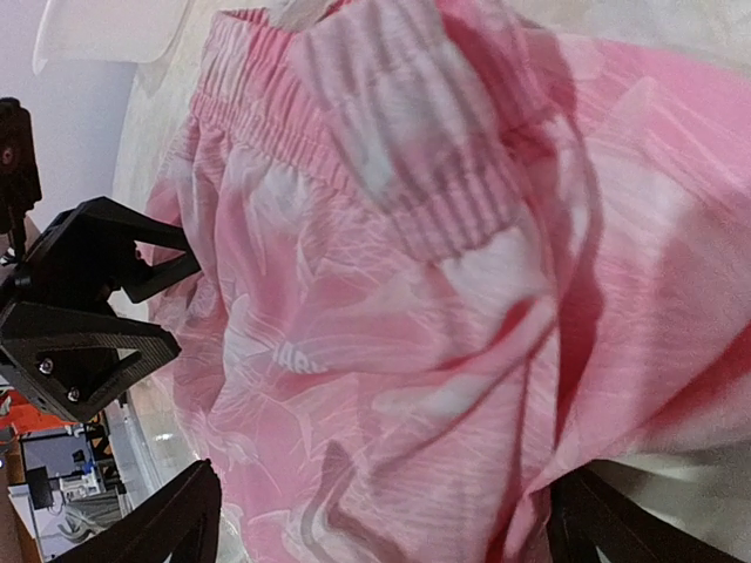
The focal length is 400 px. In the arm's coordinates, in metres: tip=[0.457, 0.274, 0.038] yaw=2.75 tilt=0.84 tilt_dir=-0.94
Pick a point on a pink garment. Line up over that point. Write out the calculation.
Pink garment: pixel (465, 223)
Where the gripper would land: (382, 486)
Gap right in the picture: about 0.032 m
Gap up in the picture: about 0.062 m
Picture right, in the arm's axes = (cos(yaw), sin(yaw)) = (cos(2.75), sin(2.75)) = (-0.924, 0.382)
Picture up, in the arm's axes = (-sin(yaw), cos(yaw)) = (-0.382, -0.924)
Move = gap right * picture right + gap up * picture up = 0.032 * (-0.924, 0.382) + 0.062 * (-0.382, -0.924) = (-0.053, -0.045) m
New position = tip + move = (0.457, 0.274) + (-0.053, -0.045) = (0.404, 0.229) m
Length of the move = sqrt((-0.053)^2 + (-0.045)^2) = 0.070 m
Lined up already (within 0.02 m)? 0.070 >= 0.02, so no
